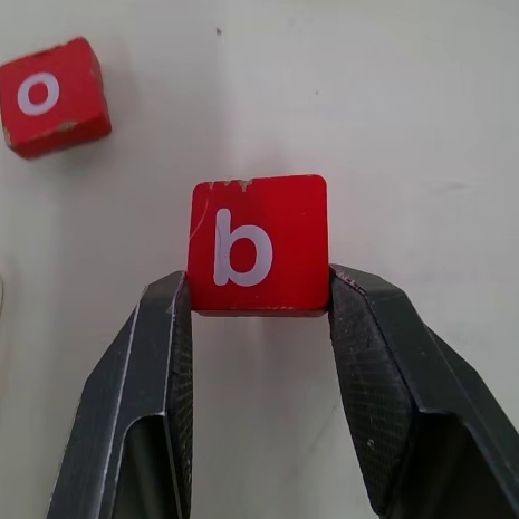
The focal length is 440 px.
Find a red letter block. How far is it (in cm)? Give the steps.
Position in the image: (259, 230)
Edges: (190, 244), (327, 244)
Size in pixels = 327 − 190 = 137 px
Real size ≈ 3.2 cm
Depth = focal length × real size / size in pixels = 440 × 3.2 / 137 = 10.3 cm
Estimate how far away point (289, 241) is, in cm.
10.1
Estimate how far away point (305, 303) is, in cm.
9.7
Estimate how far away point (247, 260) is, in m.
0.102
